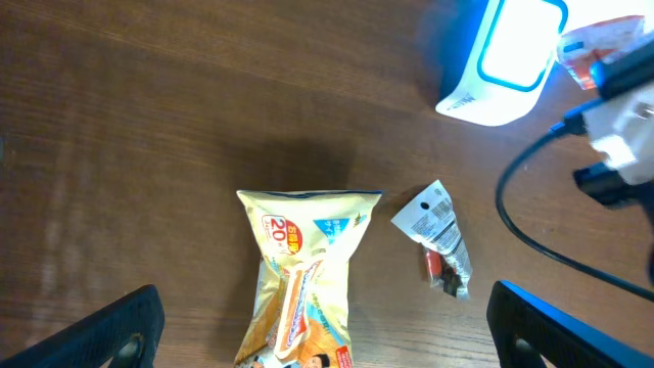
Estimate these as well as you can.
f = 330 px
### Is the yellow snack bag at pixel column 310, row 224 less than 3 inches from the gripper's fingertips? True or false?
False.

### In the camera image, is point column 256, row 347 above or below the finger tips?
Below.

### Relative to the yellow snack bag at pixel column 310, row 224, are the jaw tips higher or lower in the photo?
Lower.

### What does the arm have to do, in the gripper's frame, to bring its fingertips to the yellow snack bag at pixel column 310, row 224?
Left by 0.6 inches, down by 3.3 inches, forward by 6.7 inches.

